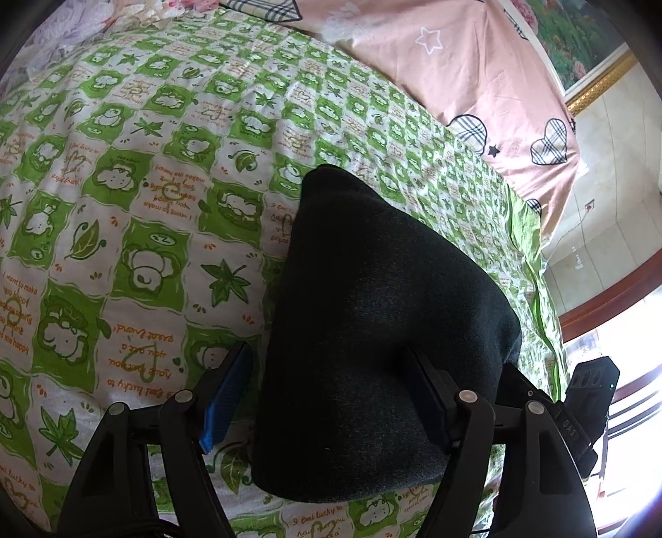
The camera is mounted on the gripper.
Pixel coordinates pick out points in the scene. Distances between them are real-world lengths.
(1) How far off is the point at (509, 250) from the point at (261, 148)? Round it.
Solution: Just about 0.56 m.
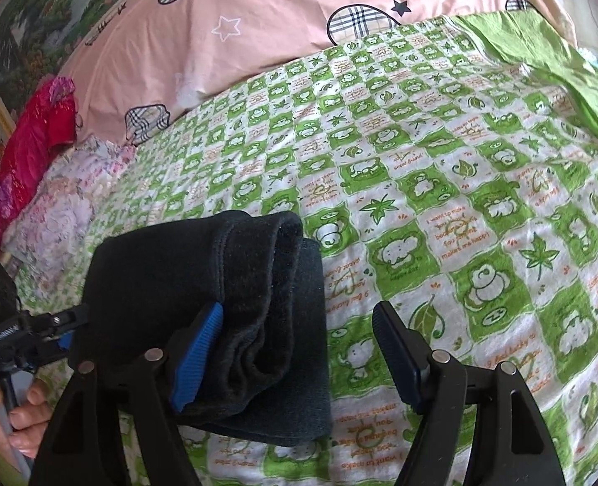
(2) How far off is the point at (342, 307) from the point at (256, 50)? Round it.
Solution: Just about 0.49 m.
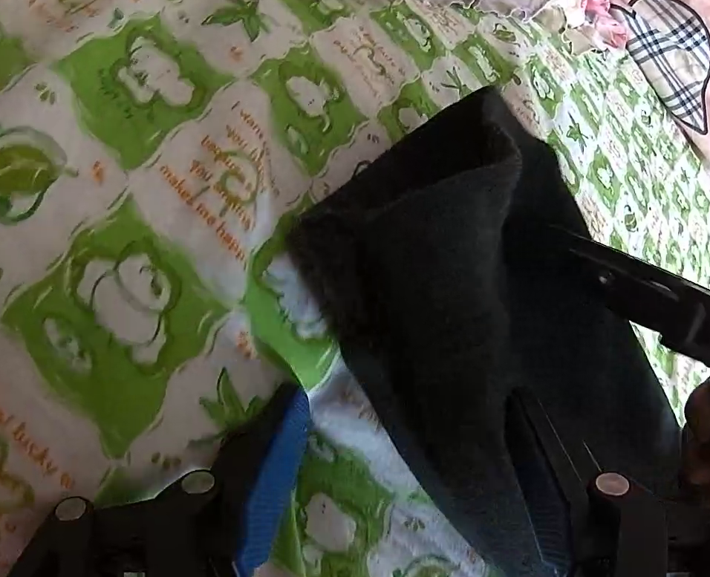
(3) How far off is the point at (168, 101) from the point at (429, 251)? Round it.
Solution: Just about 0.09 m.
